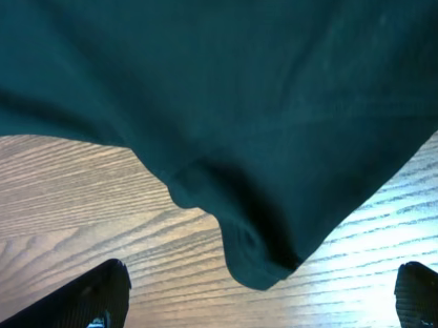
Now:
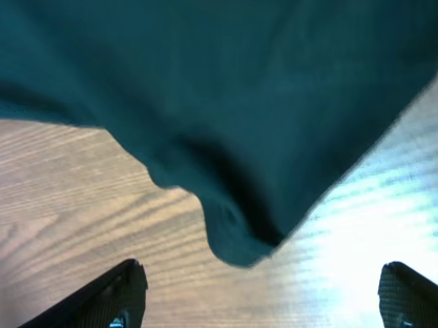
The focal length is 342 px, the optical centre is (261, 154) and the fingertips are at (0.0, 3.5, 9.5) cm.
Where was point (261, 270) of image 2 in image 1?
[274, 291]
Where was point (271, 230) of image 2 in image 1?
[288, 254]
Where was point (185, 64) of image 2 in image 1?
[210, 90]
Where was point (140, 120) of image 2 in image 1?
[163, 140]
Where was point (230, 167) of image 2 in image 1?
[249, 190]
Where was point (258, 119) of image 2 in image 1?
[279, 145]
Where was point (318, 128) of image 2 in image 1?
[337, 156]
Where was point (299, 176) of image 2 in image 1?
[317, 201]
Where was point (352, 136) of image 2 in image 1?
[369, 163]
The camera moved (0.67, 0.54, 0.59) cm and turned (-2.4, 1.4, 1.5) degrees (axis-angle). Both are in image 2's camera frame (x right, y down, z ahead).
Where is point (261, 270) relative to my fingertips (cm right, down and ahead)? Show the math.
Match in image 1: (274, 291)
Lens distortion: small
Corrected for the turn = (274, 291) rotated by (2.4, -1.4, -1.5) degrees = (269, 274)
Parallax in x = 269 - 261 = 8 px, too small to triangulate
Estimated depth ≈ 25.2 cm
Right of the camera = (x - centre x) · depth / focal length = (261 - 261) · 25.2 / 342 = 0.0 cm
Down from the camera = (y - centre y) · depth / focal length = (270 - 154) · 25.2 / 342 = 8.5 cm
Offset = (right, down, depth) - fingertips = (0.0, 8.5, 25.2) - (0.0, 3.5, 9.5) = (0.0, 5.0, 15.7) cm
Between the fingers? no
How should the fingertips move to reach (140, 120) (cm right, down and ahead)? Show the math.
Match in image 1: (163, 140)
Lens distortion: small
Corrected for the turn = (163, 140) rotated by (2.4, -1.4, -1.5) degrees = (153, 128)
Parallax in x = 153 - 140 = 13 px
Pixels from centre = 153 - 261 = -108 px
Depth = (focal length · move right - pixels from centre · move ahead) / parallax = (342 · 0.67 - (-108) · 0.59) / 13 = (229.14 - (-63.72)) / 13 = 292.86 / 13 = 22.5 cm
Right of the camera = (x - centre x) · depth / focal length = (140 - 261) · 22.5 / 342 = -8.0 cm
Down from the camera = (y - centre y) · depth / focal length = (120 - 154) · 22.5 / 342 = -2.2 cm
Offset = (right, down, depth) - fingertips = (-8.0, -2.2, 22.5) - (0.0, 3.5, 9.5) = (-8.0, -5.7, 13.0) cm
Between the fingers? no
